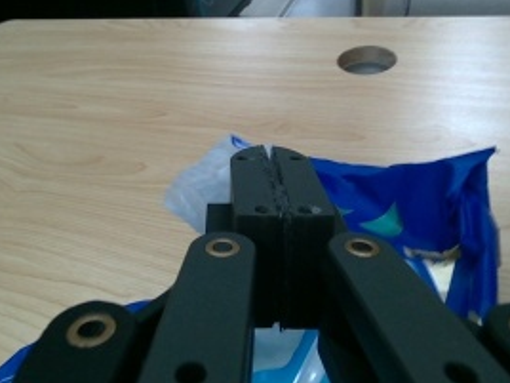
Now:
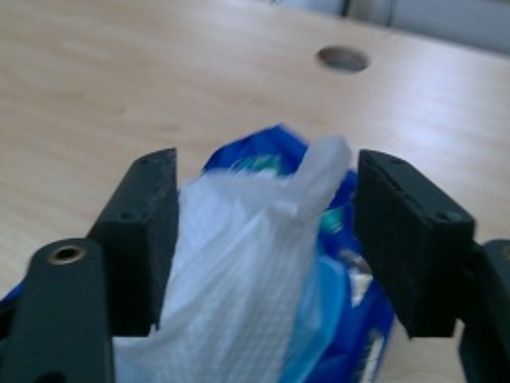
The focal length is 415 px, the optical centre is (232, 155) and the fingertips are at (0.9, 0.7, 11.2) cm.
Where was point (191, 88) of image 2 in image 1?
[209, 127]
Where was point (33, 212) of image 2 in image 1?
[66, 299]
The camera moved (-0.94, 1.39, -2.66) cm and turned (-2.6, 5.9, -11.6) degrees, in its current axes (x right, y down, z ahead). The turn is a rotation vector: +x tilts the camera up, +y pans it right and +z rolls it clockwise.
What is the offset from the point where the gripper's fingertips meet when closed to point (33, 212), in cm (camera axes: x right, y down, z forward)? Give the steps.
Same point in image 1: (66, 299)
Lens distortion: small
Corrected for the turn = (66, 299) rotated by (2.6, -5.9, 11.6) degrees = (-8, 243)
Disparity in x = -8 - 33 = -41 px
Pixels from centre = -8 - 232 = -240 px
Depth = (focal length * move right - pixels from centre * move ahead) / disparity = (415 * (-0.94) - (-240) * (-2.66)) / (-41) = (-390.1 - 638.4) / (-41) = -1028.5 / (-41) = 25.1 cm
Right of the camera = (x - centre x) * depth / focal length = (33 - 232) * 25.1 / 415 = -12.0 cm
Down from the camera = (y - centre y) * depth / focal length = (212 - 155) * 25.1 / 415 = 3.4 cm
From the fingertips = (right, down, depth) - fingertips = (-12.0, 3.4, 25.1) - (0.9, 0.7, 11.2) = (-12.9, 2.7, 13.9) cm
Would closing now pinch that exact spot? no
